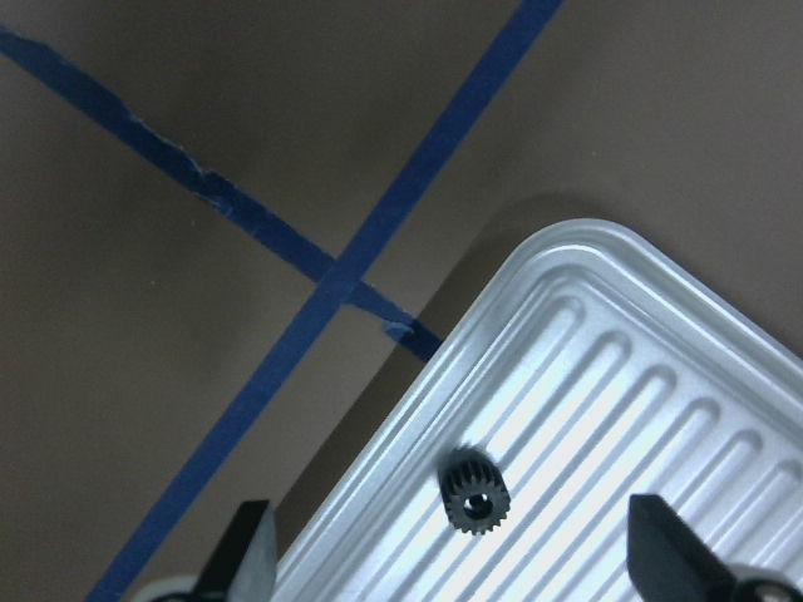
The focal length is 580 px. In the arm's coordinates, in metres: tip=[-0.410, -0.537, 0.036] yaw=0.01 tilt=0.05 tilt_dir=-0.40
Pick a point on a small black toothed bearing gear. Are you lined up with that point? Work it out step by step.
Small black toothed bearing gear: at (474, 494)
Spot straight below the gripper: (434, 459)
Gap right in the image ≈ 0.012 m
Gap up in the image ≈ -0.006 m
Image right, in the arm's axes = (cos(yaw), sin(yaw)) = (cos(0.01), sin(0.01)) = (1.000, 0.010)
Image up, in the arm's axes = (-sin(yaw), cos(yaw)) = (-0.010, 1.000)
Move = gap right × image right + gap up × image up = 0.012 × (1.000, 0.010) + (-0.006) × (-0.010, 1.000) = (0.012, -0.006) m
New position = tip + move = (-0.410, -0.537) + (0.012, -0.006) = (-0.398, -0.543) m
Length of the move = √(0.012² + (-0.006)²) = 0.013 m
Lined up (within 0.02 m)? 0.013 < 0.02, so yes
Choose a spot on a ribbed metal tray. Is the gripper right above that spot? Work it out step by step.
Ribbed metal tray: at (606, 379)
Spot straight below the gripper: (434, 459)
Gap right in the image ≈ 0.057 m
Gap up in the image ≈ 0.026 m
Image right, in the arm's axes = (cos(yaw), sin(yaw)) = (cos(0.01), sin(0.01)) = (1.000, 0.010)
Image up, in the arm's axes = (-sin(yaw), cos(yaw)) = (-0.010, 1.000)
Move = gap right × image right + gap up × image up = 0.057 × (1.000, 0.010) + 0.026 × (-0.010, 1.000) = (0.057, 0.027) m
New position = tip + move = (-0.410, -0.537) + (0.057, 0.027) = (-0.353, -0.510) m
Length of the move = √(0.057² + 0.027²) = 0.063 m
Lined up (within 0.02 m)? 0.063 ≥ 0.02, so no
